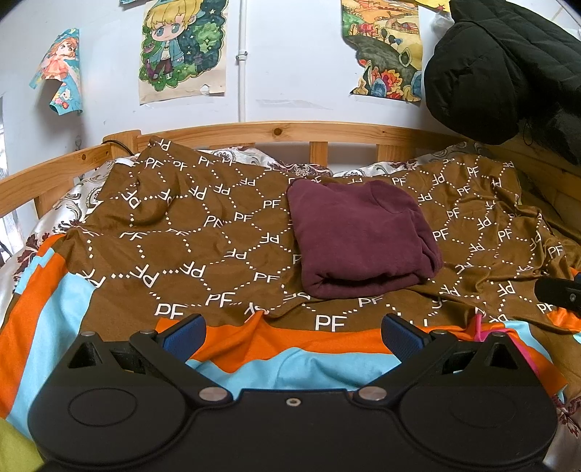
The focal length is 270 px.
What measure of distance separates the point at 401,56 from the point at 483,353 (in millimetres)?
837

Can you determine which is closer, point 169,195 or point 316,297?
point 316,297

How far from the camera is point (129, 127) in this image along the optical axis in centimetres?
61.0

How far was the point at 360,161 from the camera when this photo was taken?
0.69 metres

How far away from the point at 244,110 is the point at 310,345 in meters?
0.63

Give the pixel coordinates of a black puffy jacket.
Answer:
[508, 62]

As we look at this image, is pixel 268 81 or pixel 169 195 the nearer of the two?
pixel 169 195

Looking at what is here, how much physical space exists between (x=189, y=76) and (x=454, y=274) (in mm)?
755

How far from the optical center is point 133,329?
0.698 feet

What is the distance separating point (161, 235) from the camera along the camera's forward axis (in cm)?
33.7

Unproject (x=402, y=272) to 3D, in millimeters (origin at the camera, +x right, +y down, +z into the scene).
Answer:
(131, 26, 310)

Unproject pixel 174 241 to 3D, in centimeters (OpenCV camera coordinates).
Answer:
(-16.3, -1.2, 34.5)

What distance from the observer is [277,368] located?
7.69 inches

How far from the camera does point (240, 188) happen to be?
507 millimetres

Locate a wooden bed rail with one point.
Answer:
(291, 131)

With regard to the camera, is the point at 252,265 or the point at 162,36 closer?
the point at 252,265

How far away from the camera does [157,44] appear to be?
51.2 centimetres

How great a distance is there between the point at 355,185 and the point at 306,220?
165 millimetres

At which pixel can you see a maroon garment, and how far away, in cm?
(360, 236), 34.2 cm

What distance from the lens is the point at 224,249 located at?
39.0cm
